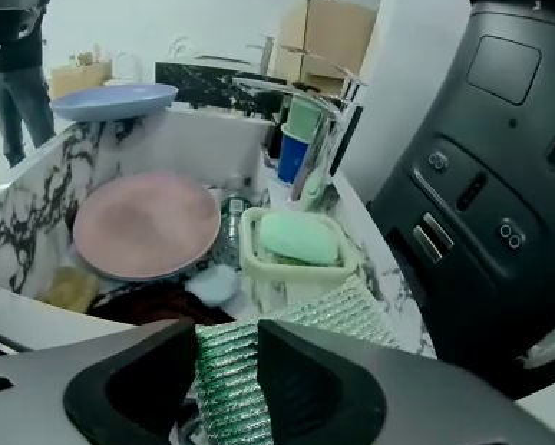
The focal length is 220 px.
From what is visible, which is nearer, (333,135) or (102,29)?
(333,135)

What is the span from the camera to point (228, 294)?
298mm

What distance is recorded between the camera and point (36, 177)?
0.530 feet

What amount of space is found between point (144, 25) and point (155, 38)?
9.69 inches

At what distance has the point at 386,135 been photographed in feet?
2.414

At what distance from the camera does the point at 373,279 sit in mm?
206

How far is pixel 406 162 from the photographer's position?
22.95 inches

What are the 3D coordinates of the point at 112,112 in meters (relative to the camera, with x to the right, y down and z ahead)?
(-0.242, -0.170, 0.243)

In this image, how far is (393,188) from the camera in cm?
61.9

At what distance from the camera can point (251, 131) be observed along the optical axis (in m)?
0.421

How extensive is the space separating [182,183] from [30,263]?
1.007 ft

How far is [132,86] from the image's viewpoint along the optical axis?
0.374 m

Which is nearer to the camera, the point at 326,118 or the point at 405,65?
the point at 326,118

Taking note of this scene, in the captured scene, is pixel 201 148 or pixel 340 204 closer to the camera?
pixel 340 204

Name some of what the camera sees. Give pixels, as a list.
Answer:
- cluttered marble basin (3,240)
- green mesh scrubber (235,414)

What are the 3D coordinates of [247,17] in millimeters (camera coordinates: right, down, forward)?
(-241, -2612, 2131)

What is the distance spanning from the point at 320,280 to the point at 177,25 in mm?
3416

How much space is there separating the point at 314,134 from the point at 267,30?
3142mm
